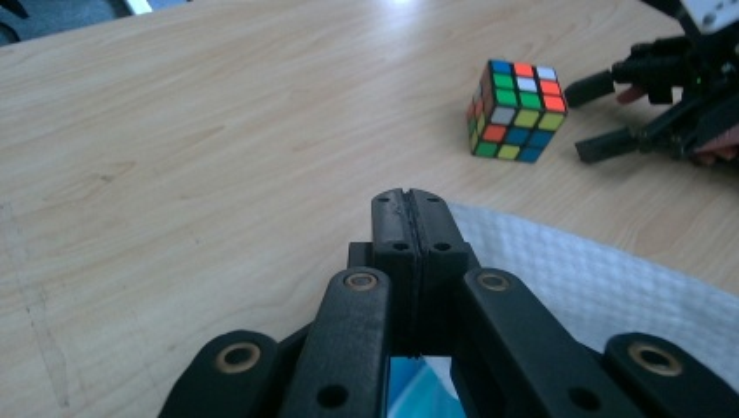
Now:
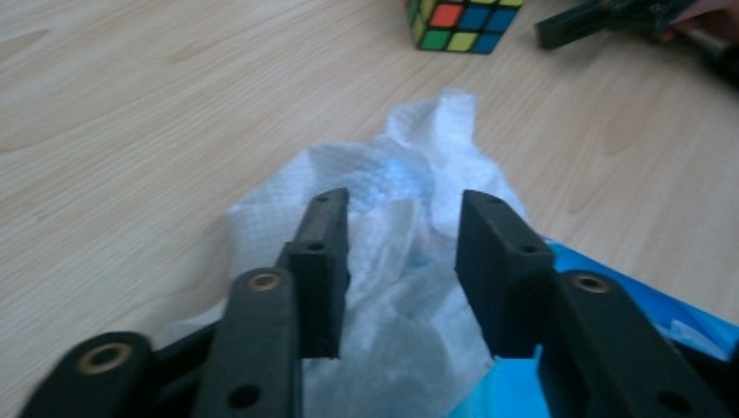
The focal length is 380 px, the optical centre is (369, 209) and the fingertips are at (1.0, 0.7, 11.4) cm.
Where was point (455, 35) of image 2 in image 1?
[503, 147]
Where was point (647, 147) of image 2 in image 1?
[681, 253]
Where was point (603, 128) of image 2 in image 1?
[637, 232]
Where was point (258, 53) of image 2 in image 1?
[352, 149]
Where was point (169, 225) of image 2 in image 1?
[273, 259]
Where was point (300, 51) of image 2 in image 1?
[382, 149]
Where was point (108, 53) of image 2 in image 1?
[256, 142]
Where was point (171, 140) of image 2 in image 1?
[284, 202]
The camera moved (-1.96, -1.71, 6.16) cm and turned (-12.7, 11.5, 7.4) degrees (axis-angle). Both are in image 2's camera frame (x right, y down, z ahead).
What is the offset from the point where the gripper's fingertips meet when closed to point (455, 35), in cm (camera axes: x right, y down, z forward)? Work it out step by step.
Same point in image 1: (503, 147)
Lens distortion: small
Without the rotation = (503, 147) rotated by (12.7, -11.5, -7.4) degrees = (413, 48)
Shift in x = 413 - 455 = -42 px
Pixels from centre = 413 - 369 = 44 px
Depth = (focal length · move right - pixels from centre · move ahead) / shift = (380 · (-1.96) - 44 · 6.16) / (-42) = (-744.8 - 271.04) / (-42) = -1015.84 / (-42) = 24.2 cm
Right of the camera = (x - centre x) · depth / focal length = (455 - 369) · 24.2 / 380 = 5.5 cm
Down from the camera = (y - centre y) · depth / focal length = (35 - 209) · 24.2 / 380 = -11.1 cm
Offset = (right, down, depth) - fingertips = (5.5, -11.1, 24.2) - (1.0, 0.7, 11.4) = (4.5, -11.8, 12.8) cm
If I closed now, would that point be between the fingertips? no
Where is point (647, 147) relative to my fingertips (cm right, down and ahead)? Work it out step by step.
Same point in image 1: (681, 253)
Lens distortion: small
Without the rotation = (681, 253) rotated by (12.7, -11.5, -7.4) degrees = (570, 137)
Shift in x = 570 - 647 = -77 px
Pixels from centre = 570 - 369 = 201 px
Depth = (focal length · move right - pixels from centre · move ahead) / shift = (380 · (-1.96) - 201 · 6.16) / (-77) = (-744.8 - 1238.16) / (-77) = -1982.96 / (-77) = 25.8 cm
Right of the camera ≈ 19.1 cm
Down from the camera ≈ -4.3 cm
Offset = (right, down, depth) - fingertips = (19.1, -4.3, 25.8) - (1.0, 0.7, 11.4) = (18.1, -5.0, 14.4) cm
If I closed now, would that point be between the fingertips? no
